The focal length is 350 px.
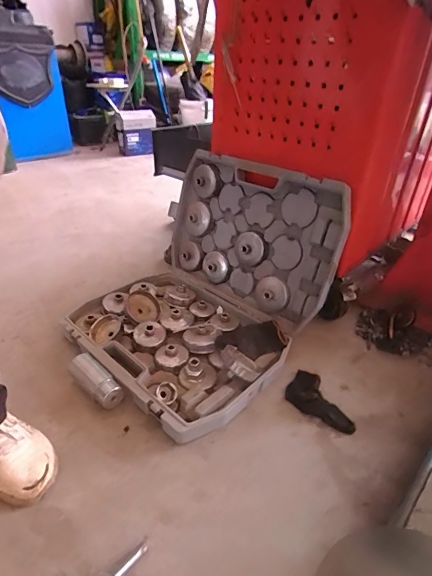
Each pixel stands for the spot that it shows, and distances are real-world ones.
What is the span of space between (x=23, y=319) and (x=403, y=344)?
0.986m

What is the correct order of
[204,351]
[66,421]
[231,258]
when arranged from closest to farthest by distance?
1. [66,421]
2. [204,351]
3. [231,258]

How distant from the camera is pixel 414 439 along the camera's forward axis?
2.251ft

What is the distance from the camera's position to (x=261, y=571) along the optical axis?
19.49 inches

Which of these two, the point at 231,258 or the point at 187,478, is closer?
the point at 187,478

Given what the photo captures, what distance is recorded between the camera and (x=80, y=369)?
2.443 feet

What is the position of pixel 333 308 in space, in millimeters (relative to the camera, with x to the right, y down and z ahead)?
(315, 54, 944)

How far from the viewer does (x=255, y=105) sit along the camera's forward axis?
2.743 ft

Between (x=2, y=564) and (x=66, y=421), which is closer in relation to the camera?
(x=2, y=564)

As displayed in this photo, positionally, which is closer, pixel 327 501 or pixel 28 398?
pixel 327 501

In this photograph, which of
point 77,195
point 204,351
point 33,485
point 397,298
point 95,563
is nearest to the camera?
point 95,563

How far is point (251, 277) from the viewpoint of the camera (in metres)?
0.938

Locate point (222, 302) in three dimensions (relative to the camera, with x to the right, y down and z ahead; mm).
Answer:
(19, 40, 966)

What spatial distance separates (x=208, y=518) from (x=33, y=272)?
95.5 centimetres

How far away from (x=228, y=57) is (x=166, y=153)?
464mm

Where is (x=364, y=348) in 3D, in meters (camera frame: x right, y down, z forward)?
(0.382, 0.156, 0.906)

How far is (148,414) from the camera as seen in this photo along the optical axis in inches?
27.18

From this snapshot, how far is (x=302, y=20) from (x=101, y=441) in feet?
2.979

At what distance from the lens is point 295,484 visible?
23.12 inches

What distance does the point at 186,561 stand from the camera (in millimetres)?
504

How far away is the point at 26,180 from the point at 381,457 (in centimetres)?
197.5

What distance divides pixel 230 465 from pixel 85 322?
0.492 meters

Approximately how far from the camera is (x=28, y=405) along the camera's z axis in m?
0.737
